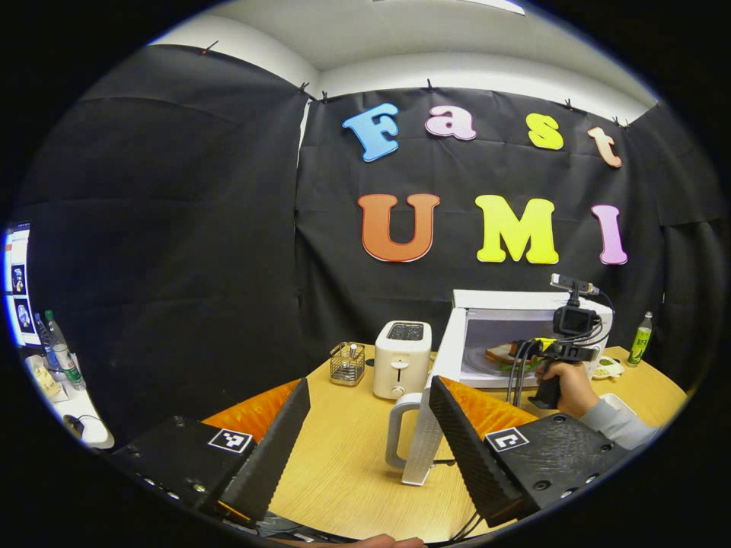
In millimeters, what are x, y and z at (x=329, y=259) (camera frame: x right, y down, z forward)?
(-147, -69, 980)

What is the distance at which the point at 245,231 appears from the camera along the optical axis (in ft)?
2.673

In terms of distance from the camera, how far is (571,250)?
718mm

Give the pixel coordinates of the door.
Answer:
(419, 447)

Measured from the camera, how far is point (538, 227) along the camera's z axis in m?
0.777

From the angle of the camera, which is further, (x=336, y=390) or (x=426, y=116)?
(x=426, y=116)

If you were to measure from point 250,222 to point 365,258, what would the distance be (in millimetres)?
477

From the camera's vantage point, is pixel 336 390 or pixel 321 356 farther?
pixel 321 356

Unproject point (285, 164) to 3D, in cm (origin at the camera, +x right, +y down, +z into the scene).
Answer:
(-35.1, -53.5, 91.7)

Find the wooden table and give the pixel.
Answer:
(339, 472)

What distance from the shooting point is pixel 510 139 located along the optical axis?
2.595 ft

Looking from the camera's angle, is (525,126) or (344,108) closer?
(525,126)

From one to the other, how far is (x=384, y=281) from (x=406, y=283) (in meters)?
0.086

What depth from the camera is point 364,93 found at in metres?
0.959

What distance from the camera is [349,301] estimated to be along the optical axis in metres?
0.979

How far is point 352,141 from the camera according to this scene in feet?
3.225

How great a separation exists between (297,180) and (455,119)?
0.809m

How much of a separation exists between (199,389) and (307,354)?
0.522 metres

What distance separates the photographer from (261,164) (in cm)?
83.1
